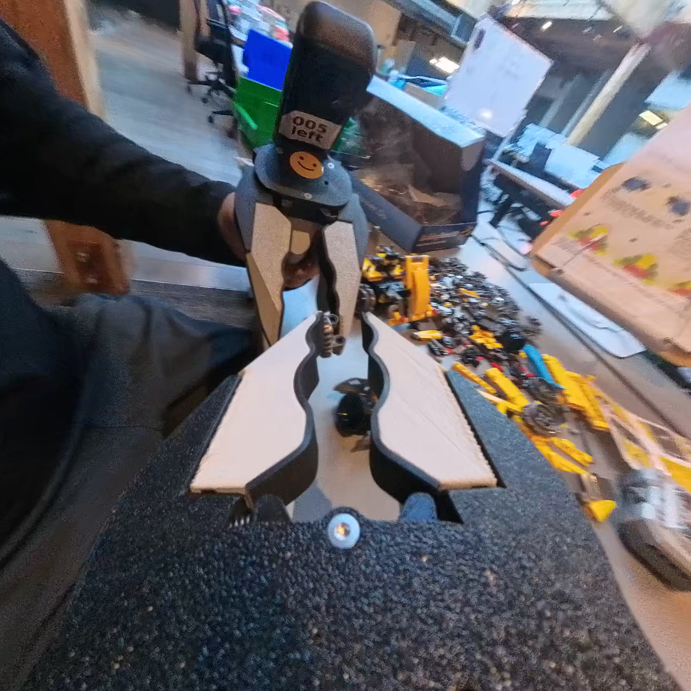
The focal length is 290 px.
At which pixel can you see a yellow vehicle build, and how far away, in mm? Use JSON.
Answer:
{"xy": [411, 288], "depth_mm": 349}

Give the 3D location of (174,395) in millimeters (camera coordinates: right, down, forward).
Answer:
(-198, 58, 335)

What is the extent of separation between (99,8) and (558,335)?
7.66 m

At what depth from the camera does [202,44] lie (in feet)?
10.29

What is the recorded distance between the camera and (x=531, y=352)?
433 mm

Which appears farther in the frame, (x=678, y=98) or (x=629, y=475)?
(x=678, y=98)

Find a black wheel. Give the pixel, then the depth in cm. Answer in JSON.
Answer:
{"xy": [351, 411], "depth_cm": 23.9}

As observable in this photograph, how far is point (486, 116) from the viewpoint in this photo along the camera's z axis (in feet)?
9.41

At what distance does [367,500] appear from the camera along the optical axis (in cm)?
21.4

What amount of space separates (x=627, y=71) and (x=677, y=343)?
7141 mm

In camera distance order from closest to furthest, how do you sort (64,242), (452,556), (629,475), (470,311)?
(452,556) → (629,475) → (470,311) → (64,242)

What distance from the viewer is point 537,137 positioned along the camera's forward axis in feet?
14.35

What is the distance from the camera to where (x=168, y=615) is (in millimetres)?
42

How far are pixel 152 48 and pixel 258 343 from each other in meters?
6.72

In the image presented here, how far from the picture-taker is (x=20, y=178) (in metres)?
0.28

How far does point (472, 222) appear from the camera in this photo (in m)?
0.63

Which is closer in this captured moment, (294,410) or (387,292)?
(294,410)

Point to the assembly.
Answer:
(331, 336)

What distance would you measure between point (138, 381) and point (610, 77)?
767.1cm

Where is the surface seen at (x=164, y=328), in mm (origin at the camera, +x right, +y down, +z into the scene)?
(-236, -23, 378)

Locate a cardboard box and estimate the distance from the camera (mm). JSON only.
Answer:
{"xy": [617, 243], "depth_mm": 515}
